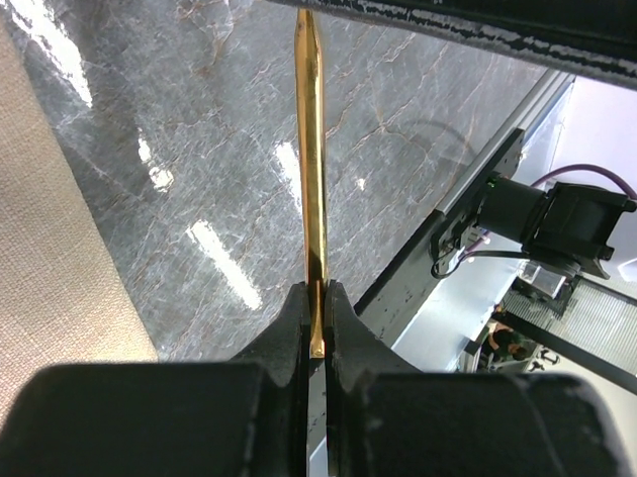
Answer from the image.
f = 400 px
The estimated depth of pixel (50, 331) from the camera is 0.12 m.
The camera depth at pixel (127, 25) is 0.13 m.
Depth-wise, of pixel (298, 370) and pixel (124, 327), the nearer is pixel (298, 370).
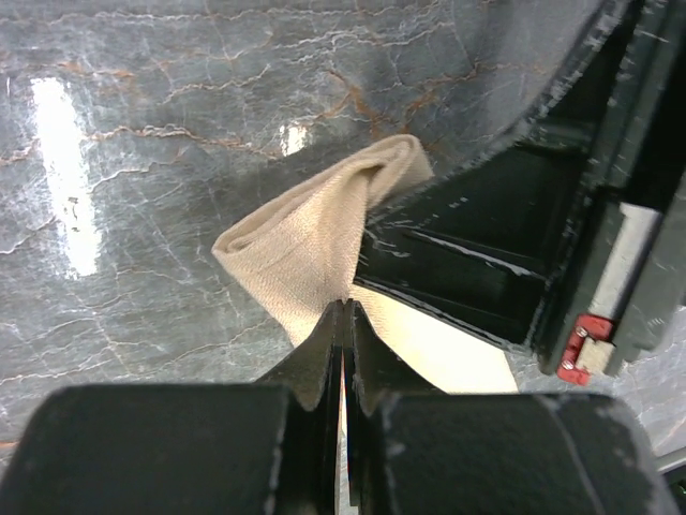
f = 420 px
The estimated depth of pixel (188, 85) from the camera is 0.13 m.
The camera depth at pixel (409, 482) is 0.03 m.
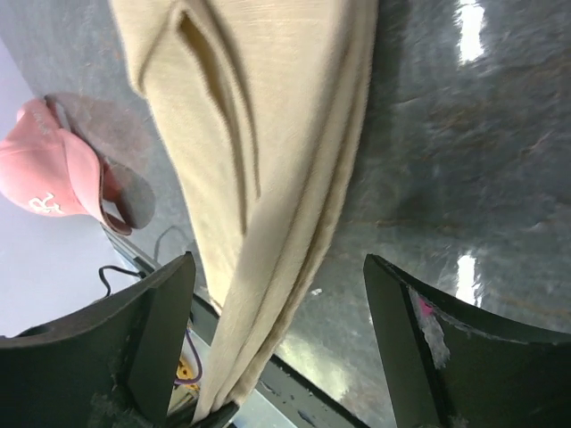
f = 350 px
The estimated depth of pixel (538, 156) from the camera is 0.10 m.
The camera depth at pixel (352, 114) is 0.13 m.
